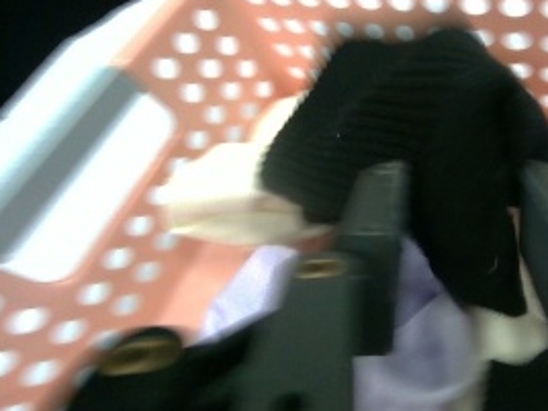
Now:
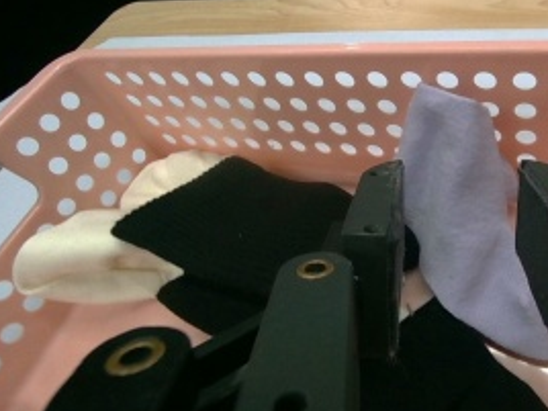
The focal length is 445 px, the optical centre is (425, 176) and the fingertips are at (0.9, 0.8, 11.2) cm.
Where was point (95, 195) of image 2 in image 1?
[222, 129]
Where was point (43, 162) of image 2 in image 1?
[179, 89]
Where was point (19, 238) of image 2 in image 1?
[155, 171]
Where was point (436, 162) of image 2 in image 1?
out of view
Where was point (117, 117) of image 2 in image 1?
[248, 43]
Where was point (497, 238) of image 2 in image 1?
out of view
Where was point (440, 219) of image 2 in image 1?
out of view
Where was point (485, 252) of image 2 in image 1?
out of view
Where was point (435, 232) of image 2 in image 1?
out of view
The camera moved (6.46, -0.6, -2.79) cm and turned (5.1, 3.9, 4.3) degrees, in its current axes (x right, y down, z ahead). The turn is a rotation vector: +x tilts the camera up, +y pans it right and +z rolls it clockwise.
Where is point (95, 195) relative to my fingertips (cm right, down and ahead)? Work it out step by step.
In image 1: (222, 129)
Lens distortion: small
Corrected for the turn = (222, 129) rotated by (-5.1, -3.9, -4.3) degrees = (184, 185)
Disparity in x = 184 - 95 = 89 px
Pixels from centre = 184 - 425 = -241 px
Depth = (focal length · move right - pixels from centre · move ahead) / disparity = (445 · 6.46 - (-241) · (-2.79)) / 89 = (2874.7 - 672.39) / 89 = 2202.31 / 89 = 24.7 cm
Right of the camera ≈ -18.5 cm
Down from the camera ≈ 1.0 cm
Offset = (right, down, depth) - fingertips = (-18.5, 1.0, 24.7) - (0.9, 0.8, 11.2) = (-19.4, 0.2, 13.5) cm
Between the fingers? no
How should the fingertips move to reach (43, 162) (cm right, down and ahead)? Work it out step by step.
In image 1: (179, 89)
Lens distortion: small
Corrected for the turn = (179, 89) rotated by (-5.1, -3.9, -4.3) degrees = (136, 147)
Disparity in x = 136 - 43 = 93 px
Pixels from centre = 136 - 425 = -289 px
Depth = (focal length · move right - pixels from centre · move ahead) / disparity = (445 · 6.46 - (-289) · (-2.79)) / 93 = (2874.7 - 806.31) / 93 = 2068.39 / 93 = 22.2 cm
Right of the camera = (x - centre x) · depth / focal length = (43 - 425) · 22.2 / 445 = -19.1 cm
Down from the camera = (y - centre y) · depth / focal length = (162 - 176) · 22.2 / 445 = -0.7 cm
Offset = (right, down, depth) - fingertips = (-19.1, -0.7, 22.2) - (0.9, 0.8, 11.2) = (-20.0, -1.5, 11.0) cm
Between the fingers? no
